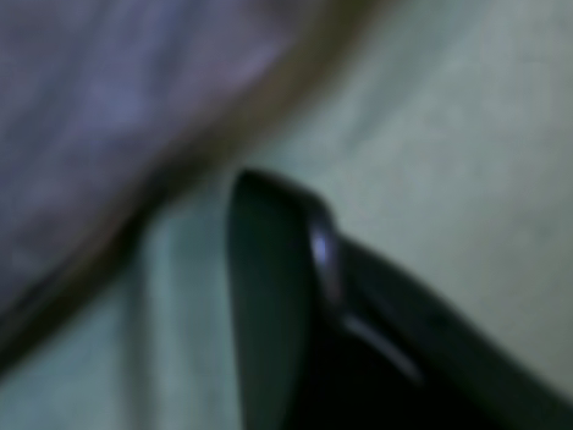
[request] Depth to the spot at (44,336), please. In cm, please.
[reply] around 12.8 centimeters
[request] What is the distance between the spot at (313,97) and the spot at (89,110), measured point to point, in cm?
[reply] around 4.3 centimeters
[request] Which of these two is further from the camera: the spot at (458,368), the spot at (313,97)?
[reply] the spot at (313,97)
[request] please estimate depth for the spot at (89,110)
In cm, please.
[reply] around 13.1 centimeters
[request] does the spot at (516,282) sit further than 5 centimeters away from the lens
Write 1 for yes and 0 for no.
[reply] 1
